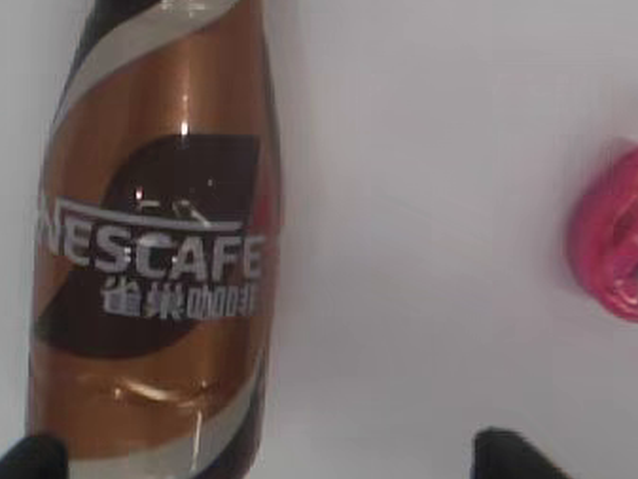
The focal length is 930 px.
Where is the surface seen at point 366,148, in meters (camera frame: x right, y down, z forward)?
(0.012, -0.024, 0.243)

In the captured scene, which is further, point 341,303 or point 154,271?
point 341,303

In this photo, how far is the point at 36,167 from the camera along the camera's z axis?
0.788ft

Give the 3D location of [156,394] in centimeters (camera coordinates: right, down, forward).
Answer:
(-3.4, 3.3, 19.4)

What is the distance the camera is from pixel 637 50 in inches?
9.49

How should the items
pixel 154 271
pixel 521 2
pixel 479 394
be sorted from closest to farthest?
pixel 154 271 < pixel 521 2 < pixel 479 394

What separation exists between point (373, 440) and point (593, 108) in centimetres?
10.6

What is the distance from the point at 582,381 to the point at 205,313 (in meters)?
0.118

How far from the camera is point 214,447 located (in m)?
0.203

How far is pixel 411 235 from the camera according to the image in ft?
0.817

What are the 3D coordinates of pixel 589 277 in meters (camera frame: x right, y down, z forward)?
(0.067, 0.009, 0.237)

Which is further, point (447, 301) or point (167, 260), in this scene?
point (447, 301)

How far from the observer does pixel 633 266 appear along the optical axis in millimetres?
235

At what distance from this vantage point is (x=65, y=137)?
0.193 meters

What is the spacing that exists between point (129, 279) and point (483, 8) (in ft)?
0.373

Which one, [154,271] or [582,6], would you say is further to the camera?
[582,6]

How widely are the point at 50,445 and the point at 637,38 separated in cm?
18.7

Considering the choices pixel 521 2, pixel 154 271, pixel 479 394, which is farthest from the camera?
pixel 479 394

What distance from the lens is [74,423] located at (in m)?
0.197

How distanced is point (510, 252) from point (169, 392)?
10.4cm

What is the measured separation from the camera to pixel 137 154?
187mm

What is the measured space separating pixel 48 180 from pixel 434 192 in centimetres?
10.1

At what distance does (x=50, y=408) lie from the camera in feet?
0.655
